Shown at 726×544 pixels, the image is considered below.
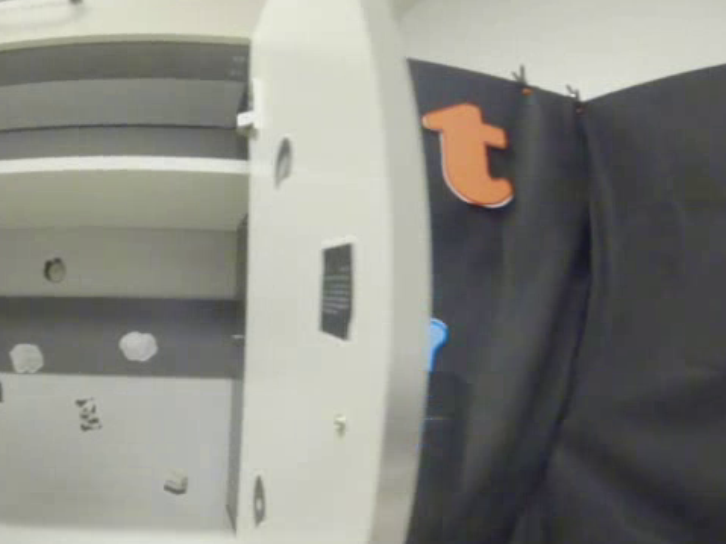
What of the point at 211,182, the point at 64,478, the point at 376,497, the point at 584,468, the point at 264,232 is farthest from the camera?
the point at 584,468

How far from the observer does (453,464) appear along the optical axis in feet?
2.737

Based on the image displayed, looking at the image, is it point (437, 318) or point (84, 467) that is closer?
point (84, 467)

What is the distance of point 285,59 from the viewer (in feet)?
0.927

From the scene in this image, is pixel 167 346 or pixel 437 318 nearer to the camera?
pixel 167 346

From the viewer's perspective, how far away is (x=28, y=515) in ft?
1.394

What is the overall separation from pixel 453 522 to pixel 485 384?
31.3 centimetres

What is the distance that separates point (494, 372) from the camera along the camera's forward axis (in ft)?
2.820

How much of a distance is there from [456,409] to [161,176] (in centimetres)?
68.2

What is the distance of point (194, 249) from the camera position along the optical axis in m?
0.616

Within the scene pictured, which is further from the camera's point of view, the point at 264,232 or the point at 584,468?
the point at 584,468

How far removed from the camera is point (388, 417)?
0.143 metres

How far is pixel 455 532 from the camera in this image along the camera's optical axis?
2.736 ft

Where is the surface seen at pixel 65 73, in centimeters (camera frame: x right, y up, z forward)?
(-27.5, 25.5, 39.9)

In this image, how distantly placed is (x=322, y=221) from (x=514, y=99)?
965mm

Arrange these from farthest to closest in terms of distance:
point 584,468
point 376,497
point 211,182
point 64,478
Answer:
point 584,468
point 64,478
point 211,182
point 376,497

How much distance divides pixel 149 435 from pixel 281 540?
425 millimetres

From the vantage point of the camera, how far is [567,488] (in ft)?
2.673

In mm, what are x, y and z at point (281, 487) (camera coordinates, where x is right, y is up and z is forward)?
(-40, -132, 236)

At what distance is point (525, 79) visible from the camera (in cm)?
102.1

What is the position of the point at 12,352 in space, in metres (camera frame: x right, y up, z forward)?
(-0.449, -0.103, 0.498)

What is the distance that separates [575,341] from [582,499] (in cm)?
33.6
